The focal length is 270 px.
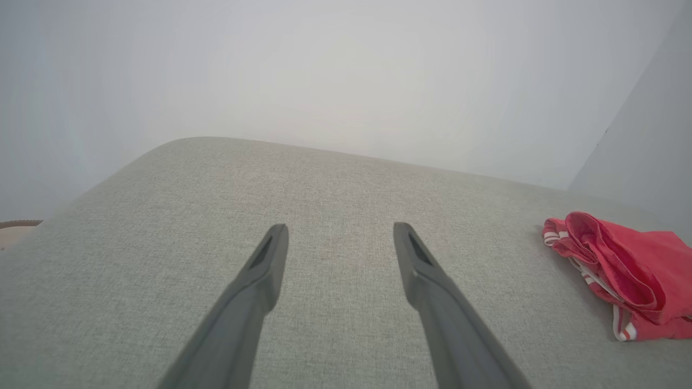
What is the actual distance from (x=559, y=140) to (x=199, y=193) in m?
0.83

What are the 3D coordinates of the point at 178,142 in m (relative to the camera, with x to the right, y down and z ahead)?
(-0.304, -0.116, 0.471)

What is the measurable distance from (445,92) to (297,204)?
485mm

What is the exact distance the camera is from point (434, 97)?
2.021 ft

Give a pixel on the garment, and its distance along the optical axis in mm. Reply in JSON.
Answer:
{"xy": [621, 272], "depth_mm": 249}

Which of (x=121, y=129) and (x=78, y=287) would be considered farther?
(x=121, y=129)

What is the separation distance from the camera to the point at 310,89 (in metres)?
0.61

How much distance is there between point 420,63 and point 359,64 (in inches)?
5.29

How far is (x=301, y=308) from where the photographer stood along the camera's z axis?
8.62 inches

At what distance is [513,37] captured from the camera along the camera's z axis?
0.54 m

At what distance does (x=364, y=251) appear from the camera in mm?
277

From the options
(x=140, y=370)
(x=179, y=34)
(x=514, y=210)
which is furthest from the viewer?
(x=179, y=34)

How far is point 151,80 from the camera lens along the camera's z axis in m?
0.59

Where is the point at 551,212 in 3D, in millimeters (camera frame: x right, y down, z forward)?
(324, 9, 408)

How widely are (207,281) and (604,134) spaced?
3.224 feet

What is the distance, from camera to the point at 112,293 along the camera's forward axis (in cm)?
20.4

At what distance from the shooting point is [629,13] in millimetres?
506

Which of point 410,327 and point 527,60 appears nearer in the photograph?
point 410,327
